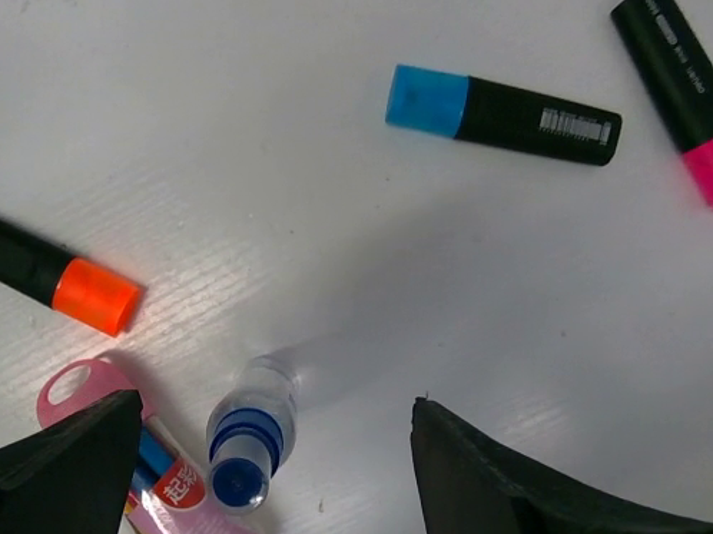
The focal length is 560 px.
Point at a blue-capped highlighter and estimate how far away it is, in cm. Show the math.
Pixel: (461, 108)
Endpoints: (391, 93), (617, 138)
Apparent size = √((617 − 391)² + (138 − 93)²) = 230 px
Real size ≈ 10.4 cm
Depth = focal length × real size / apparent size = 560 × 10.4 / 230 = 25.3 cm
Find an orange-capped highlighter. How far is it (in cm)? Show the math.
Pixel: (42, 269)
Endpoints: (16, 287), (39, 238)
Apparent size = √((39 − 16)² + (287 − 238)²) = 54 px
Real size ≈ 2.5 cm
Depth = focal length × real size / apparent size = 560 × 2.5 / 54 = 25.9 cm
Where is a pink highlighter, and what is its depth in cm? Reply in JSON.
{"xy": [703, 119], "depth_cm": 24.6}
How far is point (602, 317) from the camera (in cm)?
27.0
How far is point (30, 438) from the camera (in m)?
0.108
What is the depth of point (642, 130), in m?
0.261
